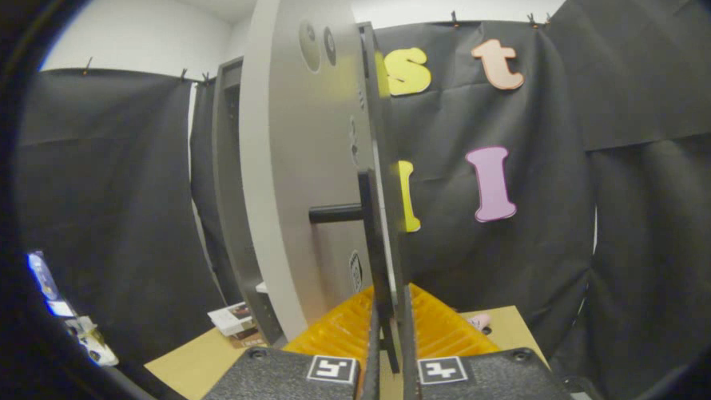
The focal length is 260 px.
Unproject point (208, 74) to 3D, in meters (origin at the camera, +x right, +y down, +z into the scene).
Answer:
(-0.894, -0.810, 1.179)

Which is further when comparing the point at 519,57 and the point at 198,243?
the point at 198,243

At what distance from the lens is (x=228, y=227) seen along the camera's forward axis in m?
0.541

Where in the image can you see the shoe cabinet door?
(302, 159)

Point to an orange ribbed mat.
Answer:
(444, 330)

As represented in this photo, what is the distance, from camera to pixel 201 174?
1176 mm

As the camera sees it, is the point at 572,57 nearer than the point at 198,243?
Yes

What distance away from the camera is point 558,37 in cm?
63.5

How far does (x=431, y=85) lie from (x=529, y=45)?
1.740ft

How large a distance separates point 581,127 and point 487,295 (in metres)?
0.893

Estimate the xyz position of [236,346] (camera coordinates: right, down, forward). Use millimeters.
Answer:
(-423, 562, 684)

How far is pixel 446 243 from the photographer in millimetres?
936

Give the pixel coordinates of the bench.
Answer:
(197, 363)

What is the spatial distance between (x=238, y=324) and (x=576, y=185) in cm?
136.3

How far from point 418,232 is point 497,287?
42.4 centimetres

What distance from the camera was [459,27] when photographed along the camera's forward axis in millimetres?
849

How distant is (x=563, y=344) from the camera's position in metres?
0.779

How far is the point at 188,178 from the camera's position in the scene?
1.164 m

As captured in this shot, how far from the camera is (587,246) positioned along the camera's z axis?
2.434 feet
